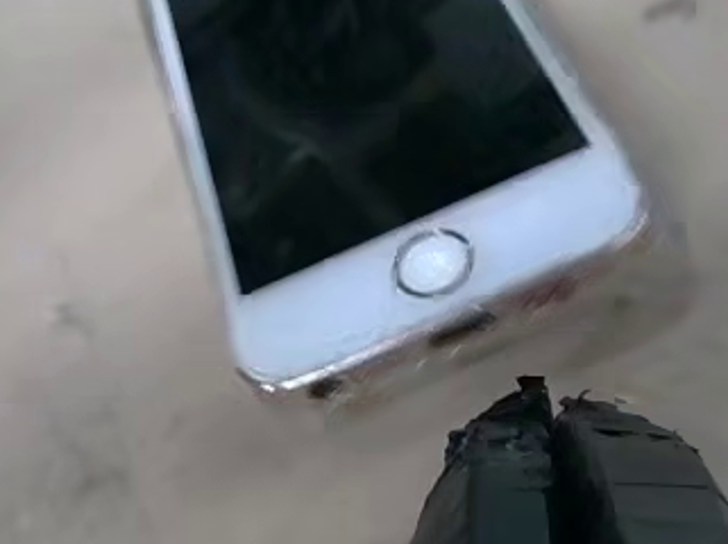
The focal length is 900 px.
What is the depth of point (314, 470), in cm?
11.6
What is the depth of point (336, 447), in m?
0.12
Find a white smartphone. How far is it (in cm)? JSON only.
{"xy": [407, 198], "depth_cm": 12.6}
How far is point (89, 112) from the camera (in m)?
0.15
